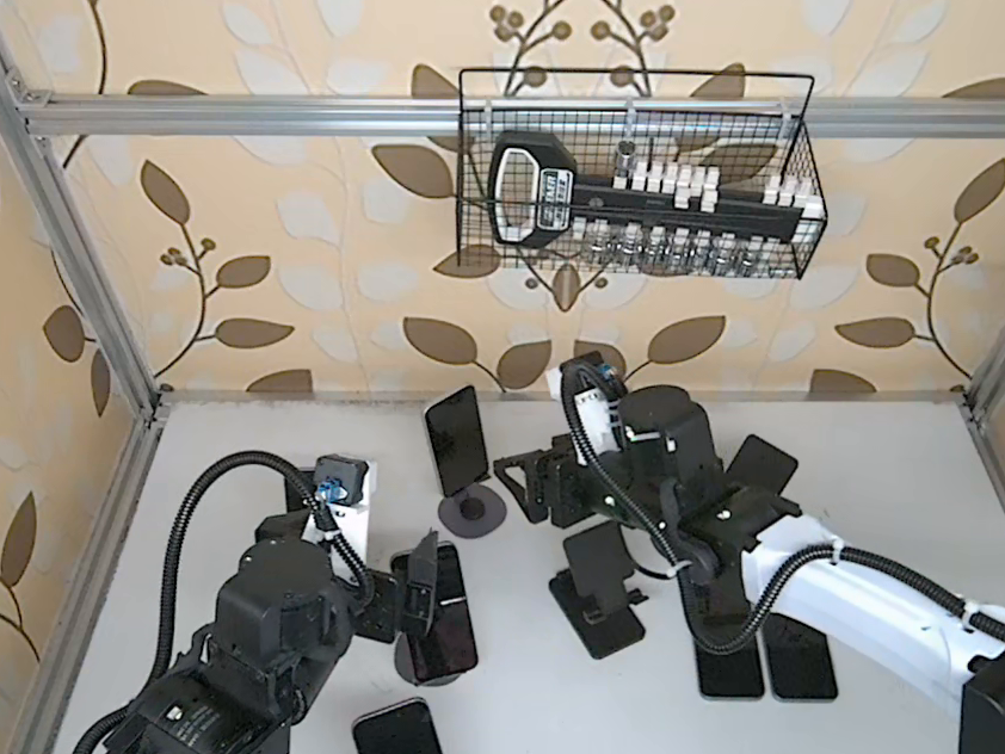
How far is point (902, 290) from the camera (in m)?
1.123
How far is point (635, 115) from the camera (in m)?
0.918
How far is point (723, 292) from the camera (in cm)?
114.0
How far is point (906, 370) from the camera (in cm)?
123.4
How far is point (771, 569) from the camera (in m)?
0.606
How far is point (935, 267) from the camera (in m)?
1.101
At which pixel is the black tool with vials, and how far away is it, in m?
(654, 211), 0.856 m
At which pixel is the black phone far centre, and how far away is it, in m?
(454, 408), 0.976 m
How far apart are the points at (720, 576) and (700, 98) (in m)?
0.561
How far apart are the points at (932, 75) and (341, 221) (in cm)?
66.5
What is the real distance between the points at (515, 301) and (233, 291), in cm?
36.3
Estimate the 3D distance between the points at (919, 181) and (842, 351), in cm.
25.8
